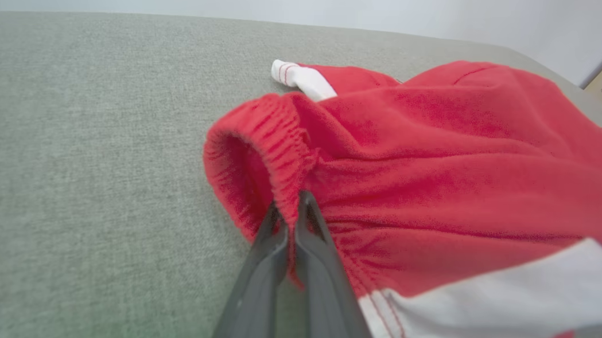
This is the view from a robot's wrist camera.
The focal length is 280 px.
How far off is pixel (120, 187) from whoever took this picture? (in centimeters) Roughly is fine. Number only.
12
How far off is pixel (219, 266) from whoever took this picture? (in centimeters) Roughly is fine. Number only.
10
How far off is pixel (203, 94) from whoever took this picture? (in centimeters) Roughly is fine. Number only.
18
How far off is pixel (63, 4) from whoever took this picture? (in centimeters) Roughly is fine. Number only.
38
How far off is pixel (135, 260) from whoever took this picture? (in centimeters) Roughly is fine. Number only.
10
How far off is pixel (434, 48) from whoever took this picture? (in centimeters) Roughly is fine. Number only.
38
